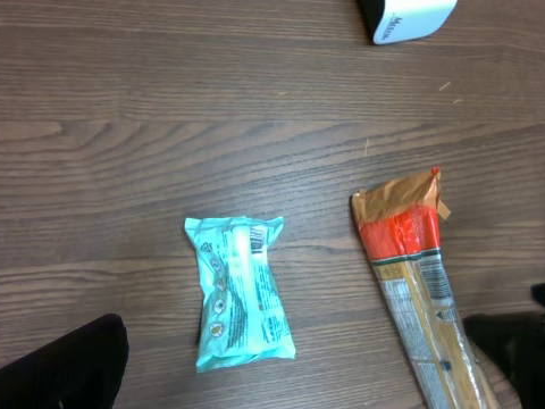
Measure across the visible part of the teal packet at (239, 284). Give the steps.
Real size ≈ 12.4 cm
Endpoints: (234, 217), (246, 363)
Size in the image = √((246 − 234)² + (363 − 217)²) = 146 px
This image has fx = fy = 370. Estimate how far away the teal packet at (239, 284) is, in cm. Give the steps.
Depth = focal length × real size / size in the image = 370 × 12.4 / 146 = 31.4 cm
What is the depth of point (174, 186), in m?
0.336
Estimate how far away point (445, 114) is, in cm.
42.2
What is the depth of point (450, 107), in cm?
42.5
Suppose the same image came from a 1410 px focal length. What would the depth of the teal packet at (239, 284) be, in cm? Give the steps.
Depth = focal length × real size / size in the image = 1410 × 12.4 / 146 = 119.8 cm
